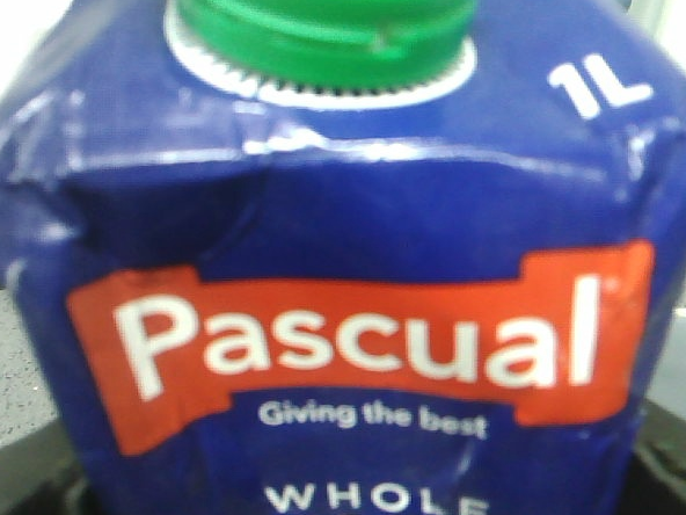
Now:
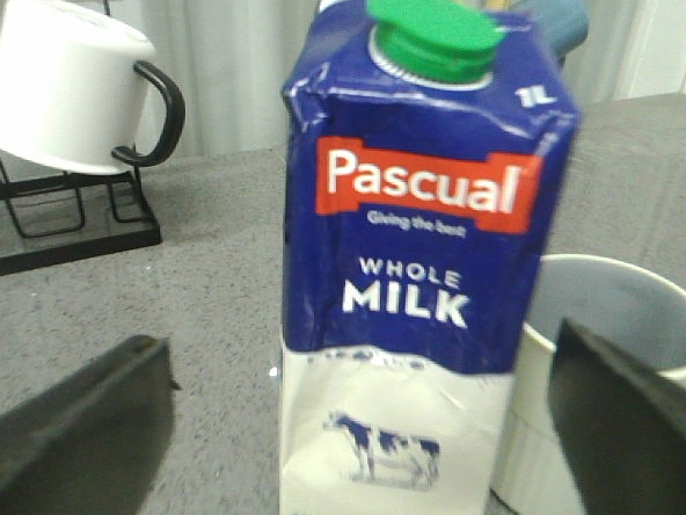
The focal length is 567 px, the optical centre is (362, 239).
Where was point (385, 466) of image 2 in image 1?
out of view
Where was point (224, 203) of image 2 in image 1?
hidden
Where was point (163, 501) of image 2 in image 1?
out of view
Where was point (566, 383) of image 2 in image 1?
on the gripper
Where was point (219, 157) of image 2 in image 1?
hidden
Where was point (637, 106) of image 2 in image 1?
hidden
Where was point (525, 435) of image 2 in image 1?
out of view
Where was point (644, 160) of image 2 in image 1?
hidden
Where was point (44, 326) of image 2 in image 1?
out of view
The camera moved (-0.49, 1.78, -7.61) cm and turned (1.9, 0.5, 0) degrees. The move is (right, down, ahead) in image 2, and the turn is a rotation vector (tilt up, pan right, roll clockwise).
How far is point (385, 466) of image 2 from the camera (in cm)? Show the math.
In image 1: out of view, so can't triangulate
Depth ≈ 18.5 cm
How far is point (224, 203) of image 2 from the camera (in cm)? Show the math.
In image 1: hidden, so can't triangulate
Depth ≈ 50.4 cm
